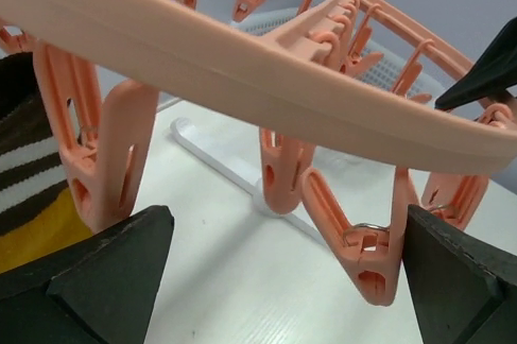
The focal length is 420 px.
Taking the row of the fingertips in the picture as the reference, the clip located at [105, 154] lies above it.
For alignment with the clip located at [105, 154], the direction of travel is left.
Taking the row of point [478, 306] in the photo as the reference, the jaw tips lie above it.
